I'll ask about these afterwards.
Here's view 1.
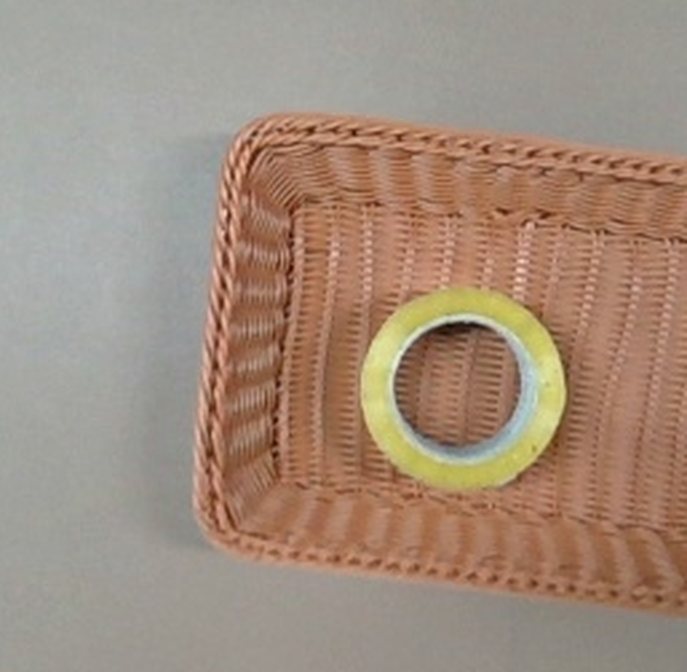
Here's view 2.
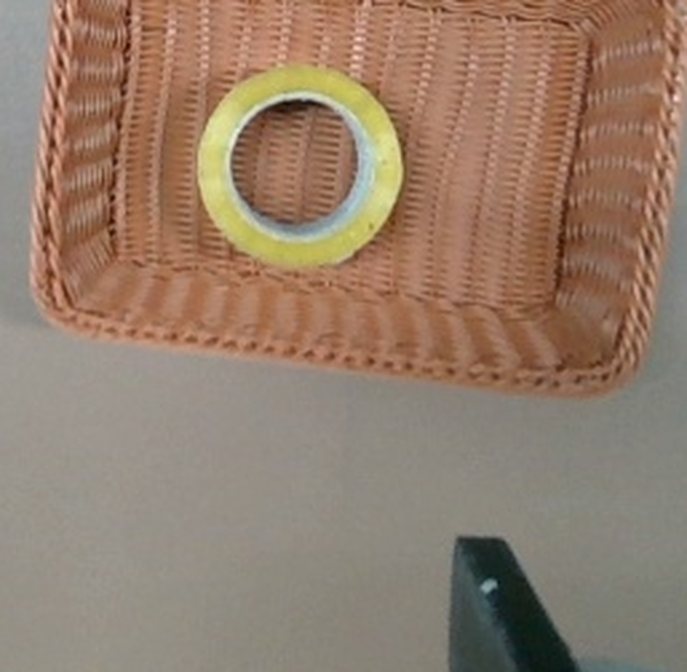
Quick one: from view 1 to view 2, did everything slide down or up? up
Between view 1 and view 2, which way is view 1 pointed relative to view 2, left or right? left
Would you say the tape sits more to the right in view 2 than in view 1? no
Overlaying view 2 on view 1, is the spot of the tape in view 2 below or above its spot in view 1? above
